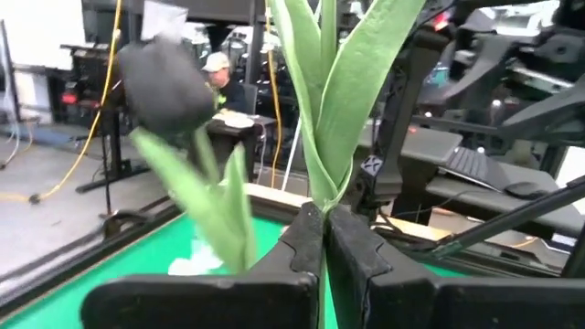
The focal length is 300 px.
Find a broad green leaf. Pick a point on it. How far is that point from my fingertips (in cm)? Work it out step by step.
Where the fingertips would meet: at (322, 219), depth ≈ 11.0 cm
Broad green leaf: at (370, 47), depth ≈ 9.5 cm
Ahead = object depth - fingertip depth = 9.5 - 11.0 = -1.5 cm
Right of the fingertips ≈ 1.4 cm
Down from the fingertips ≈ -5.8 cm
Distance = sqrt(ahead^2 + right^2 + down^2) = sqrt((-1.5)^2 + 1.4^2 + (-5.8)^2) = 6.2 cm
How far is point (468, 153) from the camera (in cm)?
104.2
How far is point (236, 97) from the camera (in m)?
2.771
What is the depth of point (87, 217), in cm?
210.3
